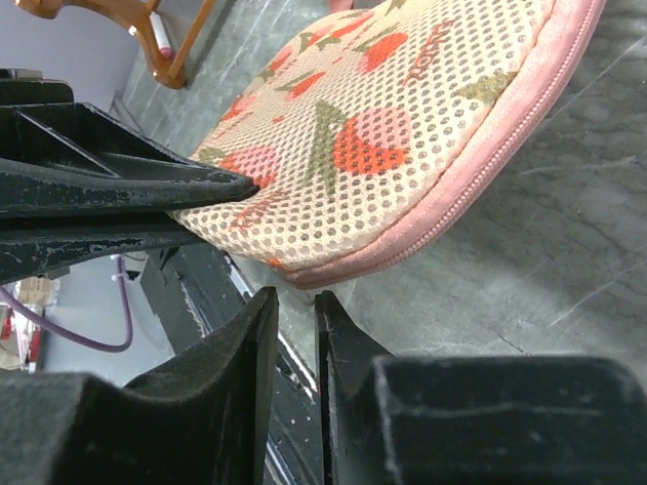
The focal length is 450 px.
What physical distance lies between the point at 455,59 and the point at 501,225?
4.97 inches

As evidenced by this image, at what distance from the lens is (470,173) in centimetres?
9.5

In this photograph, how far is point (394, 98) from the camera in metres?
0.115

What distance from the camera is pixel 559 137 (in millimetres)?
202

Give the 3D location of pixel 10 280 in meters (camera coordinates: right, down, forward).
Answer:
(-0.087, 0.011, 0.120)

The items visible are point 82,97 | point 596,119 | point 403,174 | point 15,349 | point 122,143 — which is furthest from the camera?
point 15,349

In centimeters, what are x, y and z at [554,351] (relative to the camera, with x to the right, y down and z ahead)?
(9.8, 4.6, 19.1)

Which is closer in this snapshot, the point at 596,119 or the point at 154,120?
the point at 596,119

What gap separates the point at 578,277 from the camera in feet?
0.617

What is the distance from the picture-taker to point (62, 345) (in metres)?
0.730

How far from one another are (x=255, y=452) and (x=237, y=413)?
2.5cm

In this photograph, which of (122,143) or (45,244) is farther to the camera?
(122,143)

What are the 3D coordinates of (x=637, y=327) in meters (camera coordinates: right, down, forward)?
(0.120, 0.032, 0.171)

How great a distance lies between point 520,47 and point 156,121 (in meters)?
0.553

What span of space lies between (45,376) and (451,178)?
0.272 feet

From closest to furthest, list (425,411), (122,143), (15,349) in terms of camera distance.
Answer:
(425,411) → (122,143) → (15,349)

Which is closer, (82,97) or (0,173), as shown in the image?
(0,173)

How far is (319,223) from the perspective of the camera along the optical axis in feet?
0.363

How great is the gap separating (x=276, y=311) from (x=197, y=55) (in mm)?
461

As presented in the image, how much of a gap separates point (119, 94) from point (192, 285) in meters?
0.453

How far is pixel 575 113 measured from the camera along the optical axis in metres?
0.198

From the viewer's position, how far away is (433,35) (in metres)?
0.121

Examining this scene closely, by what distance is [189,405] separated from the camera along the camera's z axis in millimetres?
44
